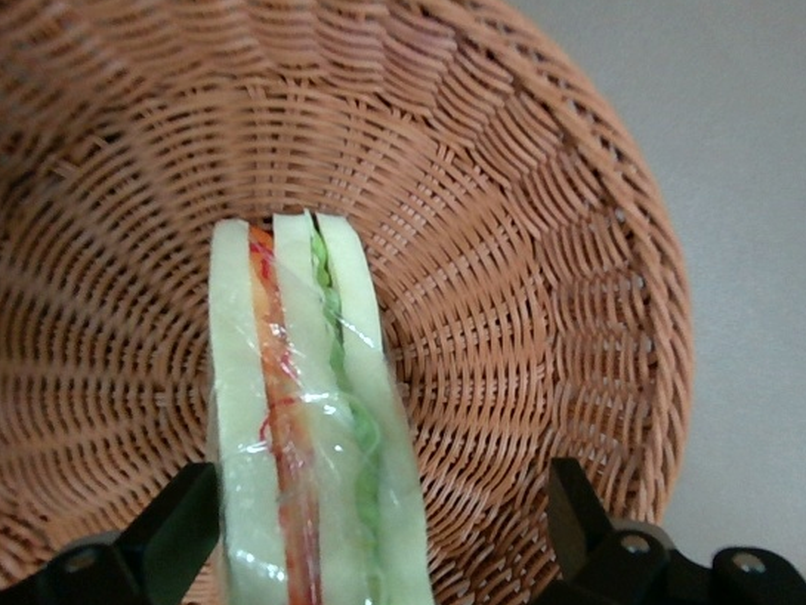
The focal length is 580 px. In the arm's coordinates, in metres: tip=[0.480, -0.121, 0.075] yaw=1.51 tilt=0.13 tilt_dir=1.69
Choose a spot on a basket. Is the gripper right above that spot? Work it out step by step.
Basket: at (506, 179)
Where the gripper would land: (421, 444)
Offset right in the image: about 0.037 m
Offset up in the image: about 0.078 m
Image right, in the arm's axes = (cos(yaw), sin(yaw)) = (cos(1.51), sin(1.51)) = (0.061, 0.998)
Image up, in the arm's axes = (-sin(yaw), cos(yaw)) = (-0.998, 0.061)
Move = offset right * image right + offset up * image up = 0.037 * (0.061, 0.998) + 0.078 * (-0.998, 0.061) = (-0.076, 0.042) m
Target = tip + move = (0.480, -0.121) + (-0.076, 0.042) = (0.404, -0.079) m
Length of the move = sqrt((-0.076)^2 + 0.042^2) = 0.087 m
Lined up (within 0.02 m)? 0.087 >= 0.02, so no
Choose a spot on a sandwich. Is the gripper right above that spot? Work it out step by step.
Sandwich: at (312, 431)
Where the gripper would land: (421, 444)
Offset right in the image: about -0.029 m
Offset up in the image: about 0.011 m
Image right, in the arm's axes = (cos(yaw), sin(yaw)) = (cos(1.51), sin(1.51)) = (0.061, 0.998)
Image up, in the arm's axes = (-sin(yaw), cos(yaw)) = (-0.998, 0.061)
Move = offset right * image right + offset up * image up = -0.029 * (0.061, 0.998) + 0.011 * (-0.998, 0.061) = (-0.013, -0.028) m
Target = tip + move = (0.480, -0.121) + (-0.013, -0.028) = (0.467, -0.149) m
Length of the move = sqrt((-0.013)^2 + (-0.028)^2) = 0.031 m
Lined up (within 0.02 m)? 0.031 >= 0.02, so no
